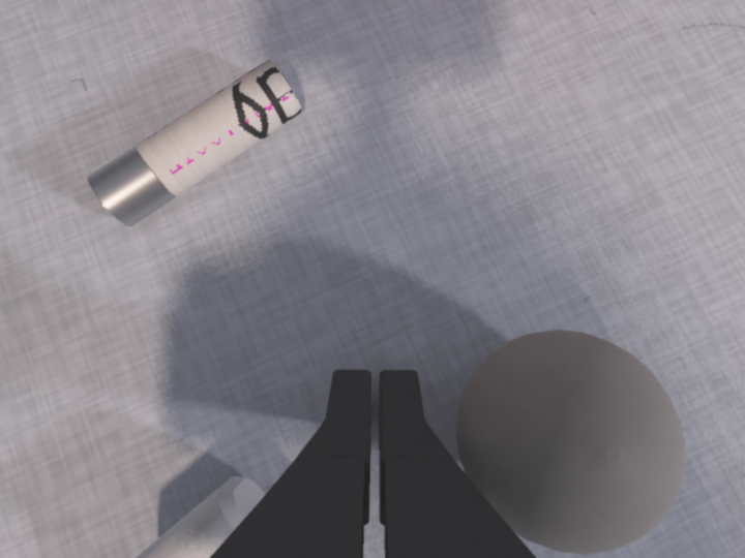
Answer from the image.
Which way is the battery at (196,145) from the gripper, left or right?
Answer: left
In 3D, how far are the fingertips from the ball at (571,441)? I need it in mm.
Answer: 46
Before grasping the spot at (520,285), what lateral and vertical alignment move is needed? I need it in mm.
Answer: 35 to the right; 21 up
